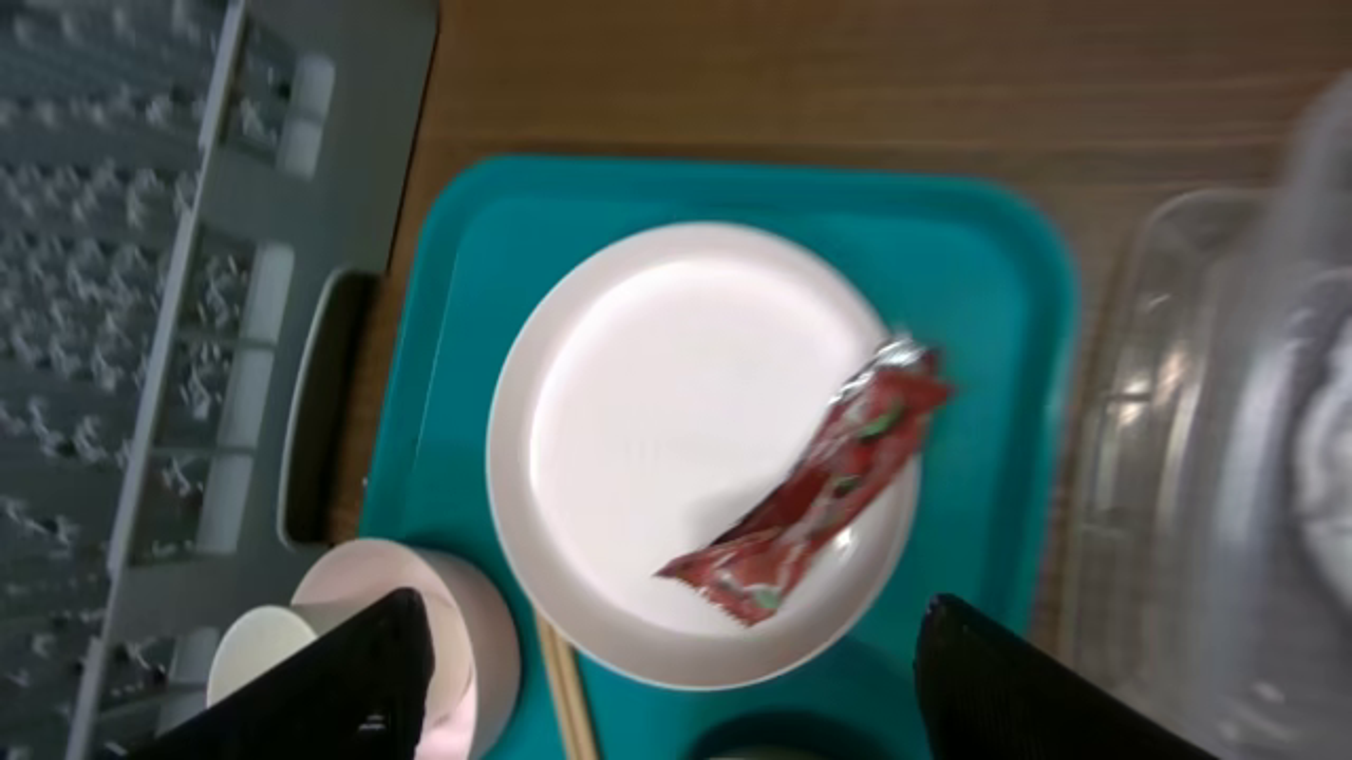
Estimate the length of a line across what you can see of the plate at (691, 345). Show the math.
Actual size ≈ 18.4 cm
Edge pixels: (644, 233), (751, 683)
Size in the image = √((751 − 644)² + (683 − 233)²) = 463 px
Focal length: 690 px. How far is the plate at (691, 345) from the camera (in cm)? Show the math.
Distance = focal length × actual size / size in the image = 690 × 18.4 / 463 = 27.4 cm
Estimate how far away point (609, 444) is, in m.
0.306
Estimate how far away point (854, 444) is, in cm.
24.5
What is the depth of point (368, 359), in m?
0.382
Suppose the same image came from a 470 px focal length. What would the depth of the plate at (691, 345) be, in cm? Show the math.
Distance = focal length × actual size / size in the image = 470 × 18.4 / 463 = 18.7 cm
